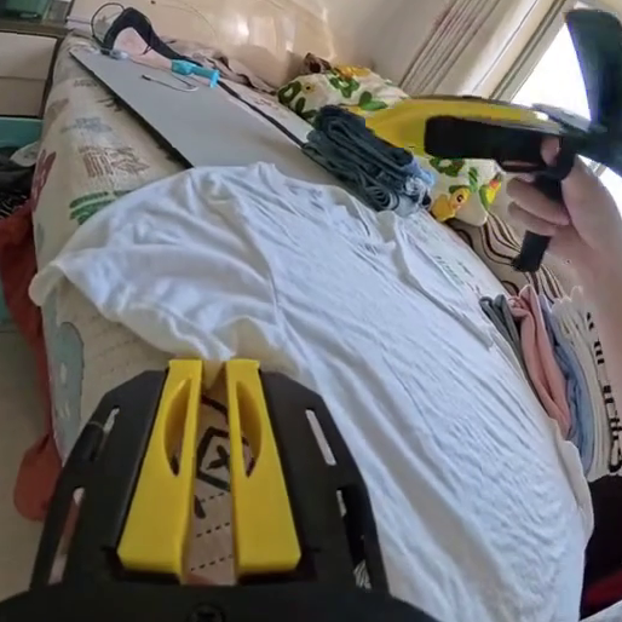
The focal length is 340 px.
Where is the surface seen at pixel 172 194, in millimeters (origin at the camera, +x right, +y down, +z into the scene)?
(-118, -108, 279)

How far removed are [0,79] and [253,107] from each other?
3.121 feet

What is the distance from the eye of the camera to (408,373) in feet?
0.898

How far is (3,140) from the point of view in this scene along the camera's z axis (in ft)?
1.863

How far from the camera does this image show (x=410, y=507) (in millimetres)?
172

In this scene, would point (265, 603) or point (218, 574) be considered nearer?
point (265, 603)

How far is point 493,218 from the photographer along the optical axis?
1575mm

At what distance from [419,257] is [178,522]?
1.991ft

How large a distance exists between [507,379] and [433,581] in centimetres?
39.0

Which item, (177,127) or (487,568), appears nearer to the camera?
(487,568)

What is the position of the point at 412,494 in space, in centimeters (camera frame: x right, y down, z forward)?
(6.5, 10.3, 18.0)

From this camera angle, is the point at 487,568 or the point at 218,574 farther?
the point at 487,568

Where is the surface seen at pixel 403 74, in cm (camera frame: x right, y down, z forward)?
(68.7, -151.6, 194.1)

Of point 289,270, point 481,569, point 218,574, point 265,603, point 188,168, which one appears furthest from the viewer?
point 188,168

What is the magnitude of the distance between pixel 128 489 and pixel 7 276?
1.752 ft

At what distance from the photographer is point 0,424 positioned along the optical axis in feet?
1.260

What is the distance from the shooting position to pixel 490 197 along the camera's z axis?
1.460 meters

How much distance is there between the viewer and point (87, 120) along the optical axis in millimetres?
364

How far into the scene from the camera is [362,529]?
0.219 ft

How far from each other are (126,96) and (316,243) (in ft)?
1.410

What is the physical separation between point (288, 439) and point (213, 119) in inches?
25.74

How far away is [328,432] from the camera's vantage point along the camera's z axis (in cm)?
9.1

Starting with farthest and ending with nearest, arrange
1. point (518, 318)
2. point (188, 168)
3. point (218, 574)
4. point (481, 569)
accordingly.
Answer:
point (518, 318) → point (188, 168) → point (481, 569) → point (218, 574)
